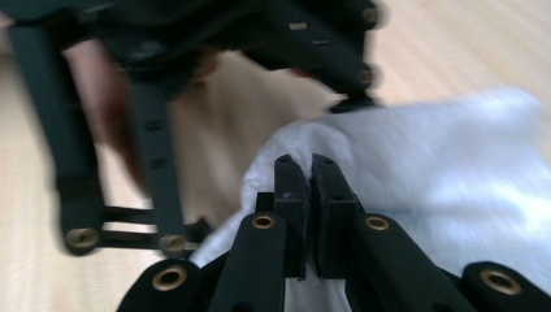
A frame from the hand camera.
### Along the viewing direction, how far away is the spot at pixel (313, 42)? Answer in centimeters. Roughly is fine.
9 centimetres.

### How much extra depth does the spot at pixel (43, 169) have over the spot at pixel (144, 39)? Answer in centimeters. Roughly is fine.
8 centimetres.

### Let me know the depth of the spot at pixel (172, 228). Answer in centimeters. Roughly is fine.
8 centimetres.

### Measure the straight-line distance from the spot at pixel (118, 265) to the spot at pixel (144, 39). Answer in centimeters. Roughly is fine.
10 centimetres.

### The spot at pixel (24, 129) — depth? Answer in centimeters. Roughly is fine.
17 centimetres.

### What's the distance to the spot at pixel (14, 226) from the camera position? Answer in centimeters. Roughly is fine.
14 centimetres.

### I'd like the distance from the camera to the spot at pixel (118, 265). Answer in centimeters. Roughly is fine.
12 centimetres.

